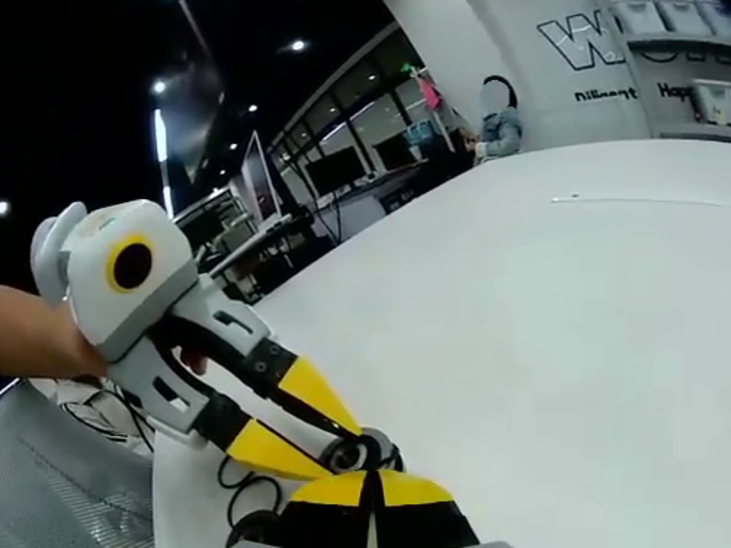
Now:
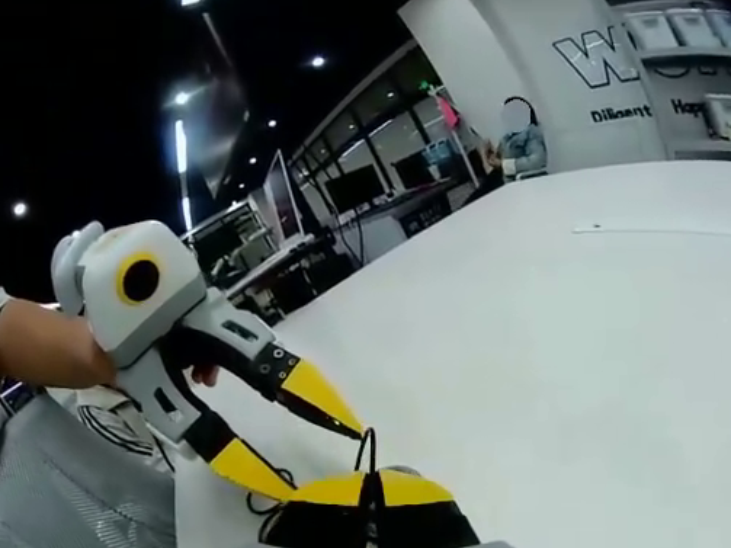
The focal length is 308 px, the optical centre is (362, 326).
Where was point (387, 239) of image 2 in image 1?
[366, 217]
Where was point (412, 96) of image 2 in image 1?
[393, 79]
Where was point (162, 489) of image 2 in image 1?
[145, 475]
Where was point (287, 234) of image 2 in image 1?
[265, 216]
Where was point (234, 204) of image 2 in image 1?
[215, 191]
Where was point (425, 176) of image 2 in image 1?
[406, 157]
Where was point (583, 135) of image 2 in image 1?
[565, 116]
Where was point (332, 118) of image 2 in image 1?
[312, 102]
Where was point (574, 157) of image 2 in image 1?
[556, 137]
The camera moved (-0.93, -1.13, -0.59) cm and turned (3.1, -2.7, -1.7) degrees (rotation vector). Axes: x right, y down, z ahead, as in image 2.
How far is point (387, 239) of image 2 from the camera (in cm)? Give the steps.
Same point in image 1: (366, 217)
Lens distortion: small
With the camera's turn undone = (366, 217) rotated by (-3.1, 2.7, 1.7) degrees = (383, 236)
Parallax in x = 383 - 387 = -4 px, too small to triangulate
Estimated depth: about 211.5 cm
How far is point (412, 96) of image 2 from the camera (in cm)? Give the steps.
Same point in image 1: (393, 79)
Lens distortion: too large to triangulate
Estimated depth: about 277.6 cm
